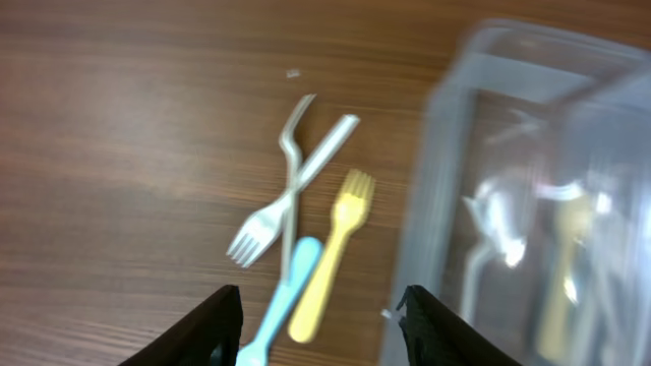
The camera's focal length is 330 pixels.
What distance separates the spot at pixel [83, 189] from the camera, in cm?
Its depth is about 29.4 cm.

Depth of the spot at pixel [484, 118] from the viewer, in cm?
Depth: 31.2 cm.

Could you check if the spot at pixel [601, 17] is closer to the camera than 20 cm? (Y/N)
N

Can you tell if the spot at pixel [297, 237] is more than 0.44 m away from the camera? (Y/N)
N

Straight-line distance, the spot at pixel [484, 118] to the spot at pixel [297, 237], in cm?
Just about 20.8 cm.

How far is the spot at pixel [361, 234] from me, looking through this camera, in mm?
302 mm from the camera.

